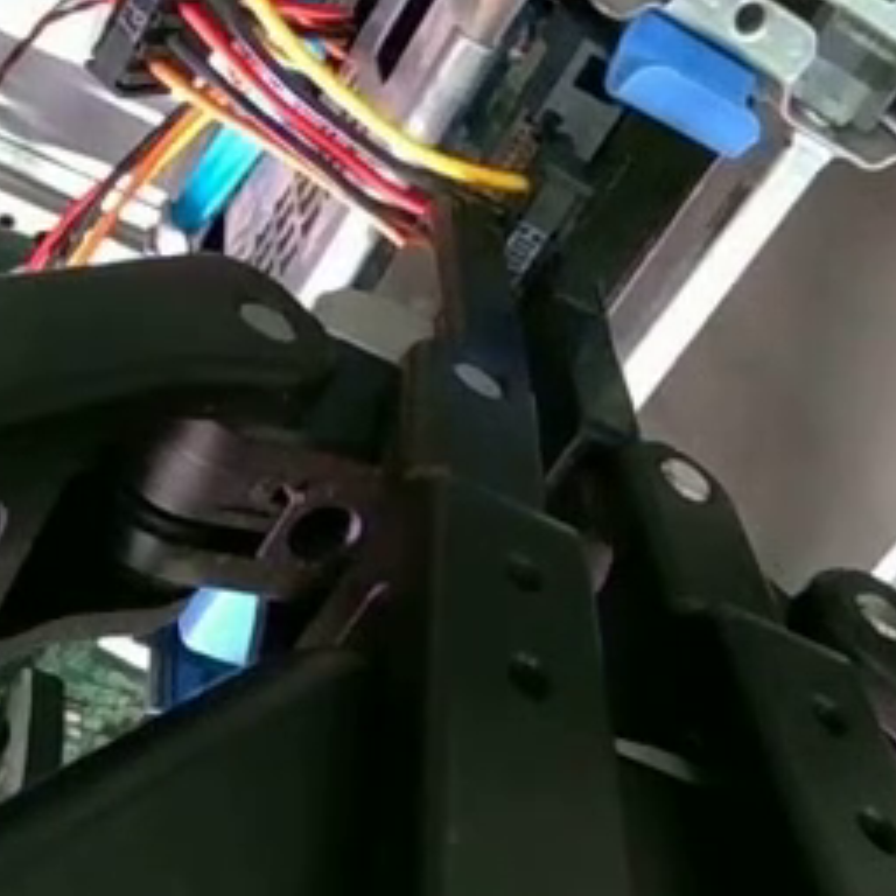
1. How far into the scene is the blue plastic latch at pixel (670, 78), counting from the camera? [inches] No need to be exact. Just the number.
6
